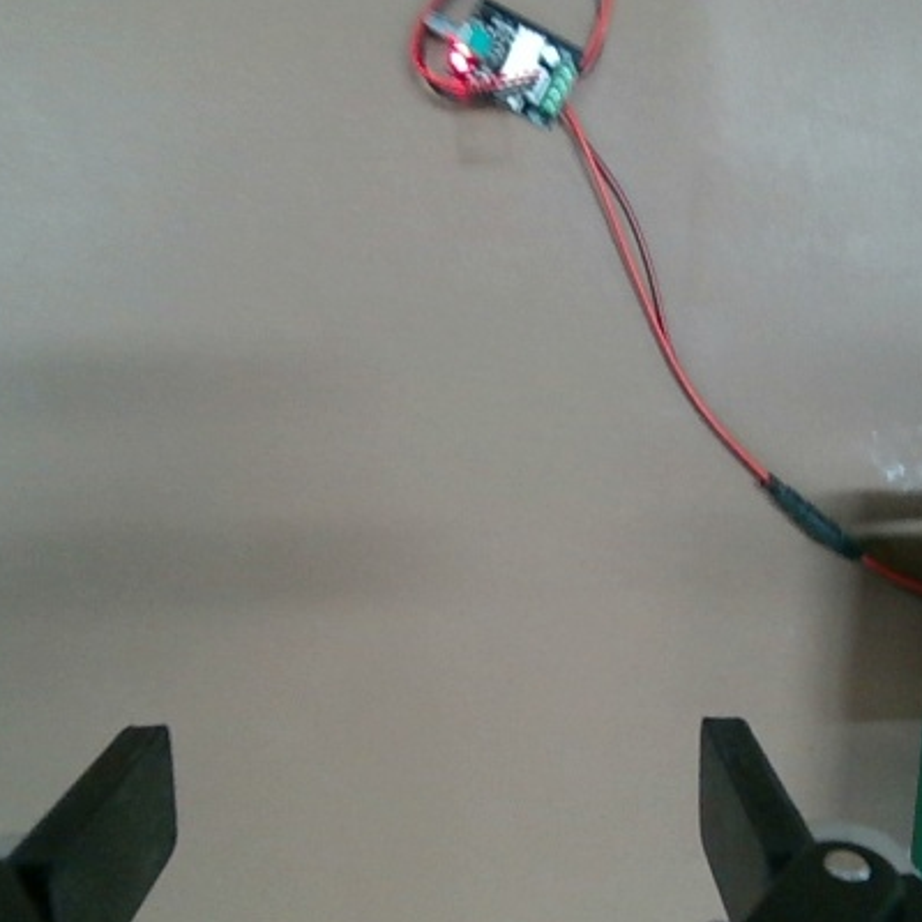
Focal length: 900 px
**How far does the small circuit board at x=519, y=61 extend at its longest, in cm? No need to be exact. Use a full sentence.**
Measured end to end, the small circuit board at x=519, y=61 is approximately 5 centimeters.

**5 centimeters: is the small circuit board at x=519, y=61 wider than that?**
Nope.

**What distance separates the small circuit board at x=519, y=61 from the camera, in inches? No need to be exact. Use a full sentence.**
The z-distance from the camera to the small circuit board at x=519, y=61 is 14 inches.

